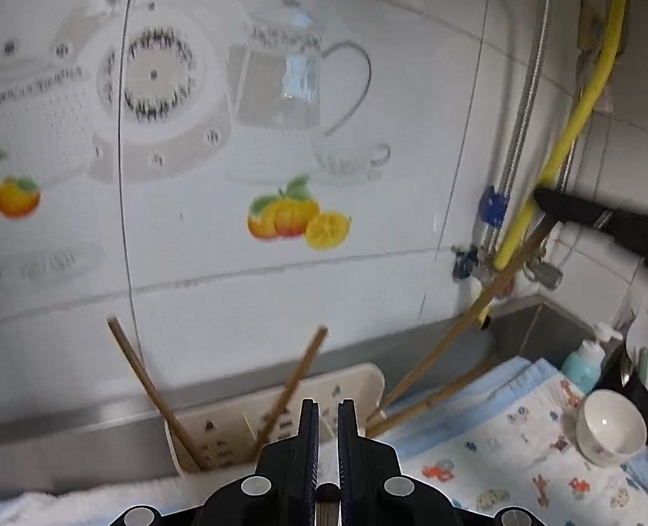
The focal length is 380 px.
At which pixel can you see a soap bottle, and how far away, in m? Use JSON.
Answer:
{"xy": [588, 358], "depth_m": 0.483}

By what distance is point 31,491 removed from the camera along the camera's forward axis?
245 millimetres

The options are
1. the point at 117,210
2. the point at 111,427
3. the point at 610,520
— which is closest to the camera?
the point at 117,210

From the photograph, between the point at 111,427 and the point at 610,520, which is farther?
the point at 610,520

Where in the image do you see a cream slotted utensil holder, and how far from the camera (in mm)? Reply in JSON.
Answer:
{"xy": [228, 429], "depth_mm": 293}

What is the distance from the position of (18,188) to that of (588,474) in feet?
2.326

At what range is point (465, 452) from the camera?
42.3 cm

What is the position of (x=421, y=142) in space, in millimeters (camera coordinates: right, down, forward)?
(94, -121, 354)

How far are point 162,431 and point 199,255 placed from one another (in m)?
0.168

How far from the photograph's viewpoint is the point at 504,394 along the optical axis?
518 mm

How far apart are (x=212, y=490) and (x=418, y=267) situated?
0.319m

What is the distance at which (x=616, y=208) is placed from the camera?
123mm

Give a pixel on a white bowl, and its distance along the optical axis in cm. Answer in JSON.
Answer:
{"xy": [611, 429], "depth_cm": 43.2}

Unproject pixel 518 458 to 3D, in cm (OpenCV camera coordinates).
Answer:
(26.5, 25.5, 41.3)

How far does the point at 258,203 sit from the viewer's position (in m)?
0.300

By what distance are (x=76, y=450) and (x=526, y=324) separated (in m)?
0.698

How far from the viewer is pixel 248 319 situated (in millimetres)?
343

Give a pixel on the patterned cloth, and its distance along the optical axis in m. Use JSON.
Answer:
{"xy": [511, 472], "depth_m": 0.391}

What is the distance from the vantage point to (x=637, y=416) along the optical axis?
407 millimetres

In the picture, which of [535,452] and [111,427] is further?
[535,452]

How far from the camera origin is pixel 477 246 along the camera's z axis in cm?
45.4
